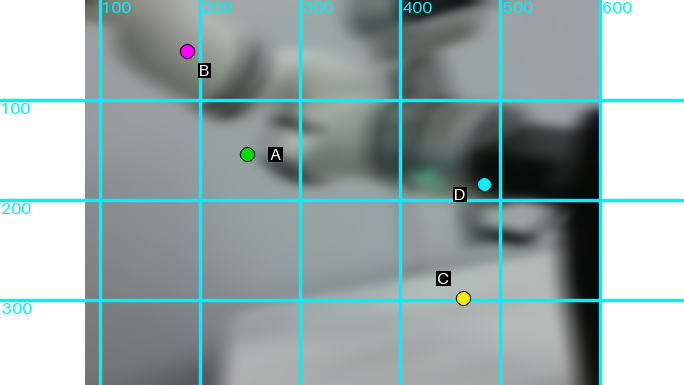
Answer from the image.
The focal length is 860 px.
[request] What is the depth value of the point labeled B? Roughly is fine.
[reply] 53 cm, roughly.
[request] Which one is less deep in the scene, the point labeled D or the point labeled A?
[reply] That would be the point labeled D.
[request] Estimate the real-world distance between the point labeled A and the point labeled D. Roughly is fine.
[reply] Roughly 43 cm.
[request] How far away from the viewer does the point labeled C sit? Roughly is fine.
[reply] Roughly 79 cm from the viewpoint.
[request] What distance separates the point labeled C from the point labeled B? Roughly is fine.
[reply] Just about 38 cm.
